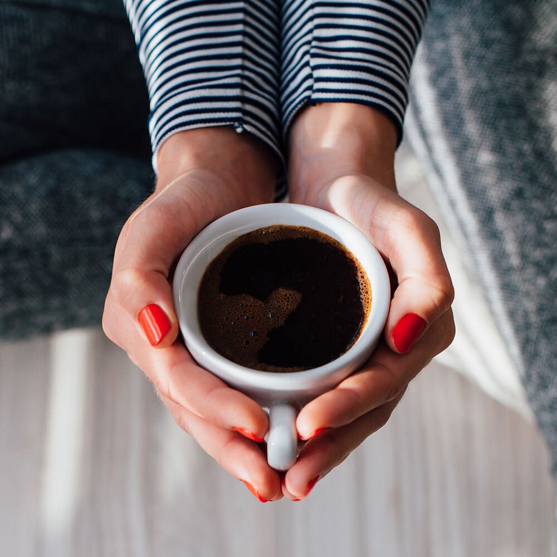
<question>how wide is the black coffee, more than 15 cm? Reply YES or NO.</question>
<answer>NO</answer>
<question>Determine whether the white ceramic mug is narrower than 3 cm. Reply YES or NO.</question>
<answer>NO</answer>
